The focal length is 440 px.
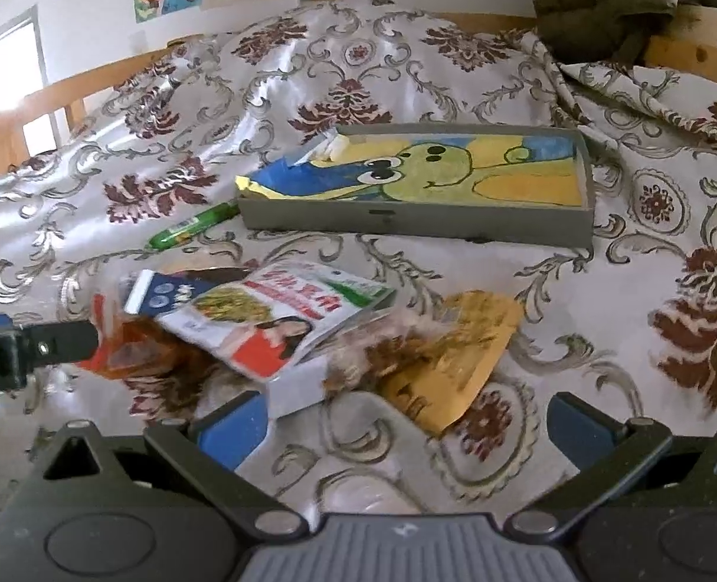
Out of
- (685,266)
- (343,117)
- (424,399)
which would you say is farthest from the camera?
(343,117)

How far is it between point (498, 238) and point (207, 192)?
1.128ft

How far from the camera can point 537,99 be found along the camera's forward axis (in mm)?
649

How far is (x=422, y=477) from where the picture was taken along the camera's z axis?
0.668 ft

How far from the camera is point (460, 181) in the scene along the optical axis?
1.565 ft

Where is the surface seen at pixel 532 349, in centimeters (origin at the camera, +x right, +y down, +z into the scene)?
(11.2, 3.8, 26.7)

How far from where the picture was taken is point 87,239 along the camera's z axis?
15.68 inches

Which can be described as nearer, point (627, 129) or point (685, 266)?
point (685, 266)

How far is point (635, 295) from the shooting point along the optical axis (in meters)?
0.274

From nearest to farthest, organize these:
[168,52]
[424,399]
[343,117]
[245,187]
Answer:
[424,399] < [245,187] < [343,117] < [168,52]

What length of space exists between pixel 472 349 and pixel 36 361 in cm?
22.8

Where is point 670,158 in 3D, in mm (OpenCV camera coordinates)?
(313, -137, 348)

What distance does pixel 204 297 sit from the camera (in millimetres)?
285

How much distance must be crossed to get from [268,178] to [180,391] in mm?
303

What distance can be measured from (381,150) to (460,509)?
0.503 metres

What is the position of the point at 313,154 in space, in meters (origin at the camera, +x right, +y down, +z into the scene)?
(-0.064, -0.187, 0.581)

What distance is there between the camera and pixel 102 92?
0.787 m

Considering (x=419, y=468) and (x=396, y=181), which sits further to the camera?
(x=396, y=181)

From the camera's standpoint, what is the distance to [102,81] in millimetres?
778

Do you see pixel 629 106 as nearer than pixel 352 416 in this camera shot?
No

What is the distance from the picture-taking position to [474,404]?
0.228m

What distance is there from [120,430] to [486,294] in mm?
253

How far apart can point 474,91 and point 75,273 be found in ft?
2.066
